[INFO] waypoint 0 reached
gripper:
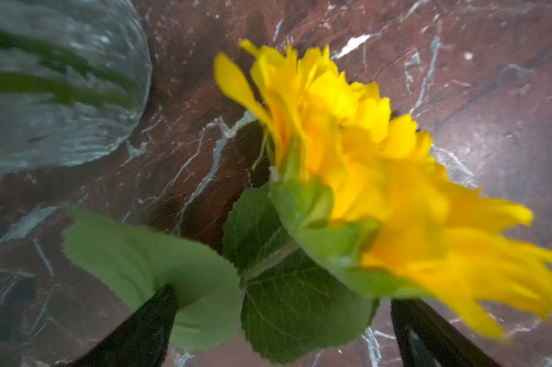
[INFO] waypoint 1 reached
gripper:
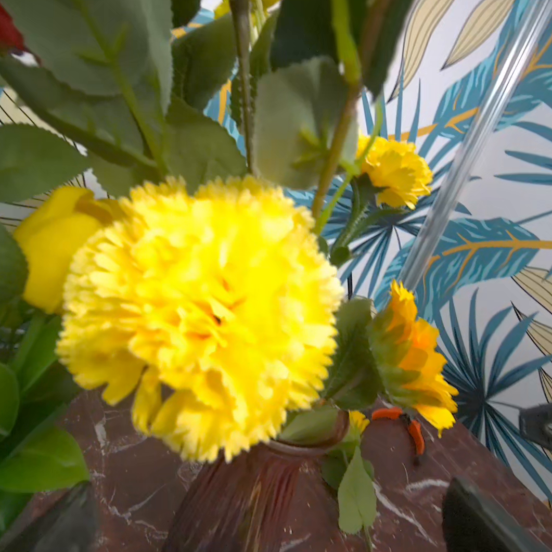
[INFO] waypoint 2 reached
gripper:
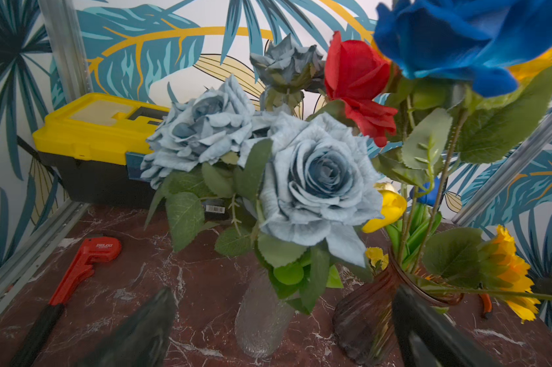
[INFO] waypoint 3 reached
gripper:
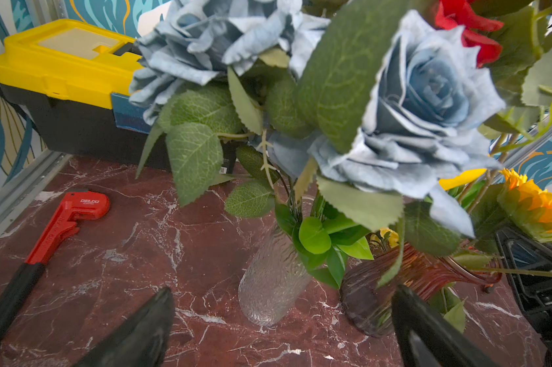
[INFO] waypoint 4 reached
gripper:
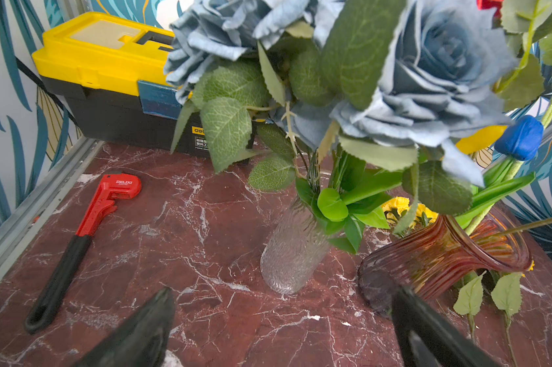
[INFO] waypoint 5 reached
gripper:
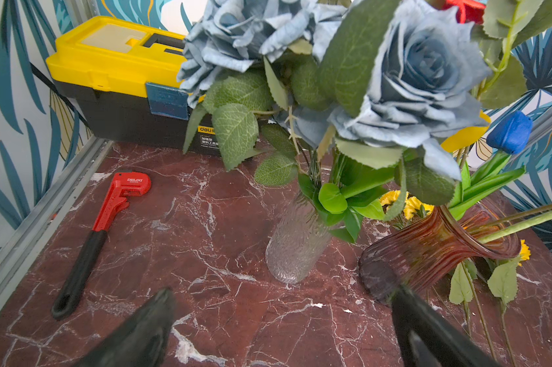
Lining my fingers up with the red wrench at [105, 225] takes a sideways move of 0.279 m left.
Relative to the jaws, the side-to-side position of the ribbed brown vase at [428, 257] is 0.201 m right.
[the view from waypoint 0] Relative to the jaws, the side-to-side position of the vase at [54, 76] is 0.064 m left.
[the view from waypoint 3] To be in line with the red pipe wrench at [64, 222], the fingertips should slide 0.314 m left.
